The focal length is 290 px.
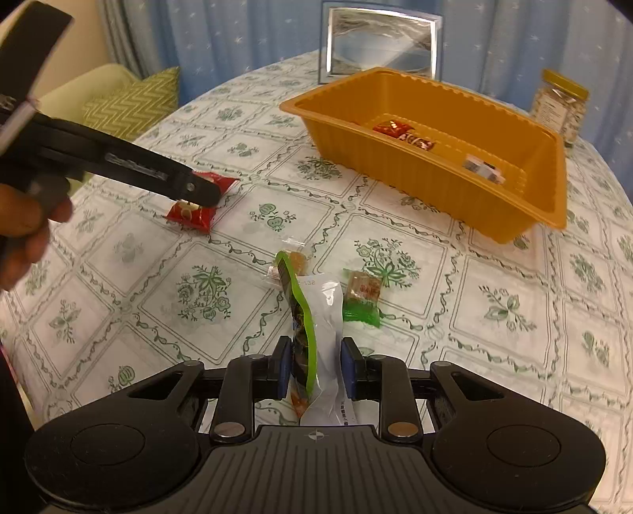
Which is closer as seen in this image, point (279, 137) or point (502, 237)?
point (502, 237)

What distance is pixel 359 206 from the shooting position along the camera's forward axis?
0.821 feet

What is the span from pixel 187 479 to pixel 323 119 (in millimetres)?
255

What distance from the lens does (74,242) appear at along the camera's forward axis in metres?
0.24

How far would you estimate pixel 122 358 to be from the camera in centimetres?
16.5

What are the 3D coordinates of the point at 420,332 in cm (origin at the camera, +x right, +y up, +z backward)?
(6.6, -3.7, -17.6)

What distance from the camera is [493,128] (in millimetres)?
288

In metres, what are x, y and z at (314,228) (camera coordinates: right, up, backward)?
(-0.001, 0.036, -0.235)

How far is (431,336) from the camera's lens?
0.569 feet

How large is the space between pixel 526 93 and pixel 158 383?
860 mm

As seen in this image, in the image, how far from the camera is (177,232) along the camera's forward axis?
23.6 cm

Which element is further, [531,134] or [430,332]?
[531,134]

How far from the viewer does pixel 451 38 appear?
0.46 m

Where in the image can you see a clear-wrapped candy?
(293, 261)

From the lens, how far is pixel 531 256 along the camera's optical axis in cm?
21.3

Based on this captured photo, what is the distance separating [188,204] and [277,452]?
0.22m

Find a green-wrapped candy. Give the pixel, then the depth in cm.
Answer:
[362, 297], 17.8 cm

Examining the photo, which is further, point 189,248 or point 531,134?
point 531,134

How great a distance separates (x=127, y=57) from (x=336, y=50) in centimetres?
110.2
